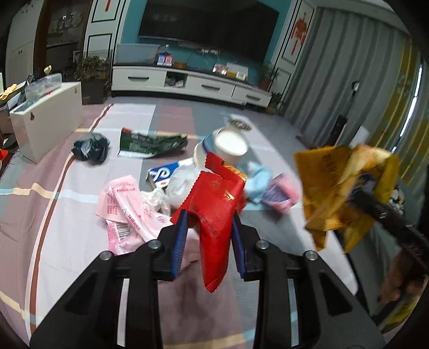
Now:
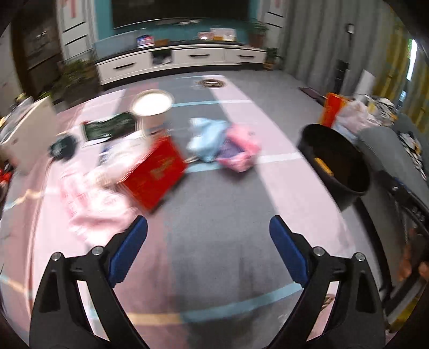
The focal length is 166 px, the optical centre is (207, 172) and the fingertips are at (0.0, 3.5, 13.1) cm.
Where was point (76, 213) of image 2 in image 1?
[133, 236]
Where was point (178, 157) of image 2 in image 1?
[243, 196]
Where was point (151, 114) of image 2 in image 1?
[235, 154]
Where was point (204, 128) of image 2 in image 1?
[257, 172]
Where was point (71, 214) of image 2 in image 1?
[116, 233]
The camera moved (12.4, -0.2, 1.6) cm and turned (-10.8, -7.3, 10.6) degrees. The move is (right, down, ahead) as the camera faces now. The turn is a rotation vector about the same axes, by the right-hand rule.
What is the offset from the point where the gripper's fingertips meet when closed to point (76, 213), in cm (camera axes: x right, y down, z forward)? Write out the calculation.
Same point in image 1: (133, 236)
Lens distortion: too large to triangulate
Depth by eye ≈ 16.2 cm
Right of the camera ≈ -17.4 cm
Down from the camera ≈ 5.4 cm
Offset = (right, down, depth) − fingertips = (-17.4, 5.4, 16.2) − (0.0, 3.5, 13.1) = (-17.4, 1.9, 3.1) cm
Between the fingers? no
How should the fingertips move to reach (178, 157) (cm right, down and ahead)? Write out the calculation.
Same point in image 1: (243, 196)
Lens distortion: small
Corrected for the turn = (243, 196) rotated by (10.8, 7.3, -10.6) degrees = (267, 156)
Disparity in x = 267 − 178 = 89 px
Pixels from centre = 267 − 207 = 60 px
Depth = (focal length × move right − pixels from centre × move ahead) / disparity = (166 × 12.4 − 60 × 1.6) / 89 = (2058.4 − 96) / 89 = 1962.4 / 89 = 22.0 cm
Right of the camera = (x − centre x) × depth / focal length = (178 − 207) × 22.0 / 166 = -3.8 cm
Down from the camera = (y − centre y) × depth / focal length = (157 − 172) × 22.0 / 166 = -2.0 cm
Offset = (right, down, depth) − fingertips = (-3.8, -2.0, 22.0) − (0.0, 3.5, 13.1) = (-3.8, -5.5, 8.9) cm
Between the fingers? no
